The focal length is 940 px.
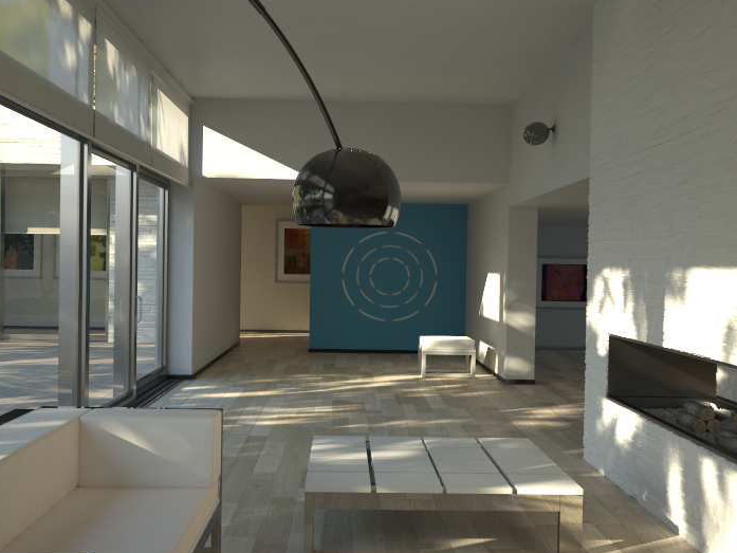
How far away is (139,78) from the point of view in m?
7.64

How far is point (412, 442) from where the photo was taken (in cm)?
513

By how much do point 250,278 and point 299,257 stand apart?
1004mm

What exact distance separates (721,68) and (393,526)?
260 cm

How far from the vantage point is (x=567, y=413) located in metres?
8.23

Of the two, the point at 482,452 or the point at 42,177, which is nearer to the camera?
the point at 482,452

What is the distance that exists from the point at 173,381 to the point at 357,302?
160 inches

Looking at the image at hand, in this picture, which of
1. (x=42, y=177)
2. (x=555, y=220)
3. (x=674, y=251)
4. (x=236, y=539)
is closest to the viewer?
(x=236, y=539)

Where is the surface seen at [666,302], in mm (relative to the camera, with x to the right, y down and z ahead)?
(1505, 134, 4721)

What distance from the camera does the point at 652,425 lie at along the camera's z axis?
490cm

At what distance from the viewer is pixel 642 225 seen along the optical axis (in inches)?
203

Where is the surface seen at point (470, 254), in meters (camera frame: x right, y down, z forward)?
(1.45, -0.32, 13.36)

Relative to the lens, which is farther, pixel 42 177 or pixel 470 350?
pixel 470 350

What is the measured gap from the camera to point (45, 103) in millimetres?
5290

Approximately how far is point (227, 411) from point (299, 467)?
2.31 metres

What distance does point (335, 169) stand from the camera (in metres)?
2.28

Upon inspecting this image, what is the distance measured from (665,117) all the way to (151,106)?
15.8 ft

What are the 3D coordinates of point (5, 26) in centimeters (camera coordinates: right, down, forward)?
(-179, -123, 465)

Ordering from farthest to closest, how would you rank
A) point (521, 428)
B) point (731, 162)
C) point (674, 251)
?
point (521, 428) → point (674, 251) → point (731, 162)

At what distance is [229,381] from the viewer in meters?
10.1

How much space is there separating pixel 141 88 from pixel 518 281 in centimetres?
462

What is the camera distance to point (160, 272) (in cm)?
992

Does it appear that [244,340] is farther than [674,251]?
Yes
